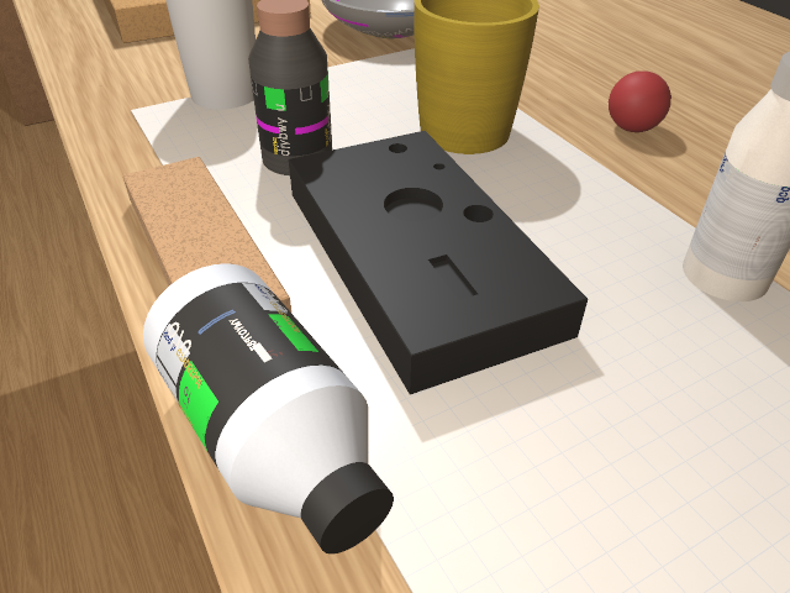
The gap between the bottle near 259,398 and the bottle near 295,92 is 0.150 meters.
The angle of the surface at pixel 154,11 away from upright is 0 deg.
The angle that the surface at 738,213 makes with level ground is 90 deg.
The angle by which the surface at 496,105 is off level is 84 deg.
